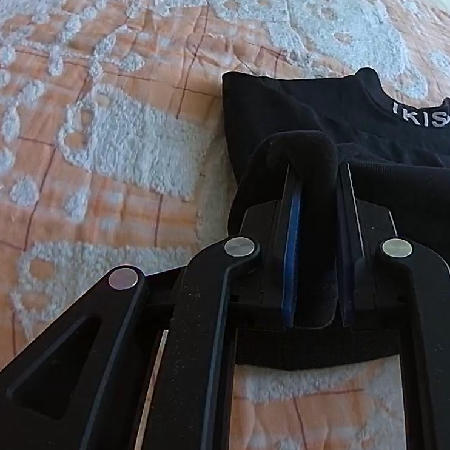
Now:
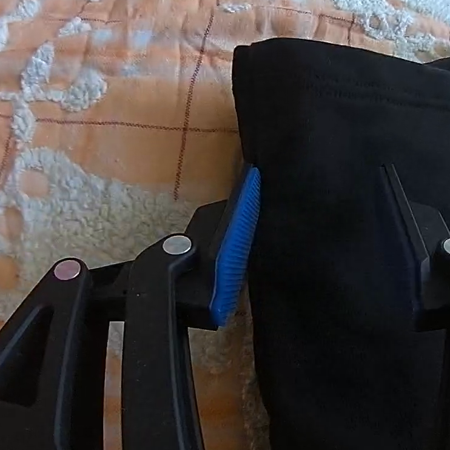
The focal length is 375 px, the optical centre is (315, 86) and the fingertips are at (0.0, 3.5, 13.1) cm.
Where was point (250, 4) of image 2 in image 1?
[223, 35]
